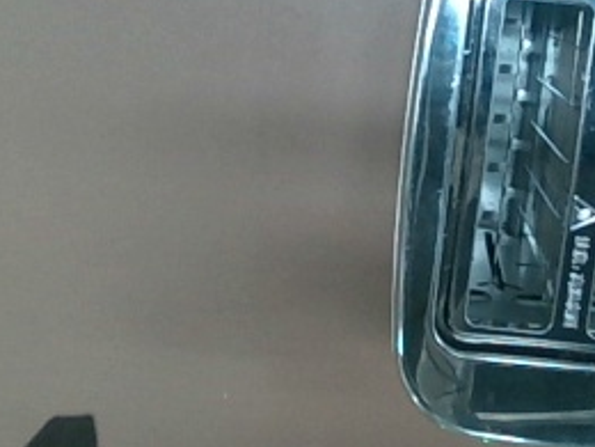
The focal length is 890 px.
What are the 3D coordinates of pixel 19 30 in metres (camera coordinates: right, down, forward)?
(-0.168, -0.119, 0.558)

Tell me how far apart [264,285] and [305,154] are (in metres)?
0.089

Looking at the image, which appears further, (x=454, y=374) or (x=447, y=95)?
(x=454, y=374)

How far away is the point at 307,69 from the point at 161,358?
0.689 ft

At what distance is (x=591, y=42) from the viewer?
33.8 centimetres

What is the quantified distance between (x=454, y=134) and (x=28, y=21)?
31.6 cm

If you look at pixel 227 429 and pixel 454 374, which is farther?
pixel 227 429

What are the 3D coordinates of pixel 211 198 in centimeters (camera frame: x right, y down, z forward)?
(-5.2, -1.7, 56.9)

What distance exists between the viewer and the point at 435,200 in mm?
361

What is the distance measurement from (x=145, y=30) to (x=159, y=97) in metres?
0.041

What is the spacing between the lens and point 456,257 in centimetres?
36.9

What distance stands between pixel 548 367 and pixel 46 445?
0.274 metres

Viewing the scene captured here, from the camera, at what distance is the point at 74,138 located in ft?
1.873

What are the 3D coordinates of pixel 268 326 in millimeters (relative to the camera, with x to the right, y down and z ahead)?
(-16, 64, 586)

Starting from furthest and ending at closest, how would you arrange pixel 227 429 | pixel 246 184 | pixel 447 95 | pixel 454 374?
pixel 227 429 > pixel 246 184 > pixel 454 374 > pixel 447 95

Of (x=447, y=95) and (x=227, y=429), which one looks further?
(x=227, y=429)

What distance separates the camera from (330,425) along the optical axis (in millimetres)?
597

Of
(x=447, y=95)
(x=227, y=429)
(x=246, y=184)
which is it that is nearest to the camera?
(x=447, y=95)

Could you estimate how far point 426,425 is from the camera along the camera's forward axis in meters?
0.589

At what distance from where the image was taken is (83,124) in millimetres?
568

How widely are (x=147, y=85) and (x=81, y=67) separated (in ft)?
0.138

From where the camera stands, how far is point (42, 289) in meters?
0.599

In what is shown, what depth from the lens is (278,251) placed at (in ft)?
1.876
